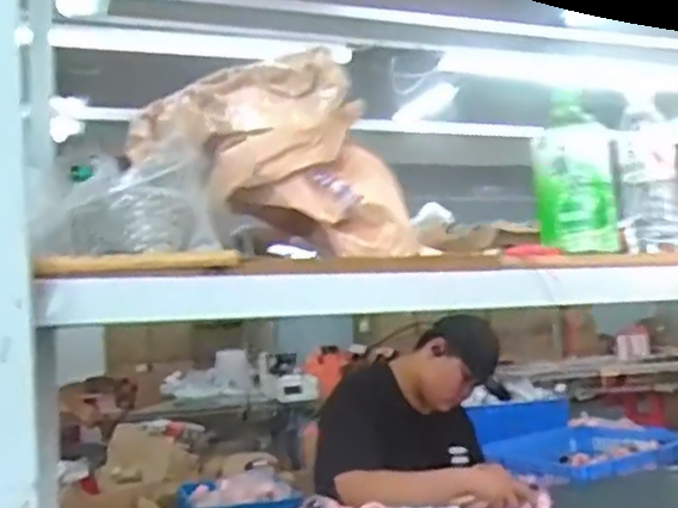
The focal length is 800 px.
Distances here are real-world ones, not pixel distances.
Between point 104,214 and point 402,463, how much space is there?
1382mm

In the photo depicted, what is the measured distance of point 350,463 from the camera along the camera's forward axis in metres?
1.972

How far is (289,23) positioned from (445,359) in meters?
0.896

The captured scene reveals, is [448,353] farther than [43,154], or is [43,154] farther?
[448,353]

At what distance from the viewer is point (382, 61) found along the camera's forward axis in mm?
1689

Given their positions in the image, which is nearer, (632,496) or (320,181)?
(320,181)

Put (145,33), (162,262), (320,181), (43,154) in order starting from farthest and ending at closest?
(145,33) > (43,154) > (320,181) > (162,262)

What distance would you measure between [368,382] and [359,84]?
74.3 cm

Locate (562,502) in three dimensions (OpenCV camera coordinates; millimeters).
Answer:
(520, 578, 1860)

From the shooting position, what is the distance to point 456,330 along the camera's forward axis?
2002mm

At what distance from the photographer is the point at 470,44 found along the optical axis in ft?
6.275

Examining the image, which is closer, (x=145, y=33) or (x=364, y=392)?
(x=145, y=33)

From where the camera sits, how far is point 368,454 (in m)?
1.984

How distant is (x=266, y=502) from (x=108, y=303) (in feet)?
6.800

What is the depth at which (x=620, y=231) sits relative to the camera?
972mm

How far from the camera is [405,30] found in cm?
184.3

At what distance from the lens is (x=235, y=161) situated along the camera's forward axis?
35.00 inches

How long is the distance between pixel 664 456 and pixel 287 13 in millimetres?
1705

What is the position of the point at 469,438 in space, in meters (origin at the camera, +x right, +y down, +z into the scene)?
(0.344, 0.485, 2.111)

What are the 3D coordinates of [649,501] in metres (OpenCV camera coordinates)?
(0.775, 0.618, 1.993)

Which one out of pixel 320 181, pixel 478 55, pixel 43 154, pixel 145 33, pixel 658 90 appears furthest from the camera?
pixel 658 90

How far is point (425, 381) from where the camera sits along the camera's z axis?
6.586ft

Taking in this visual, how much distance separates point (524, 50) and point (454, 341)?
72.9 cm
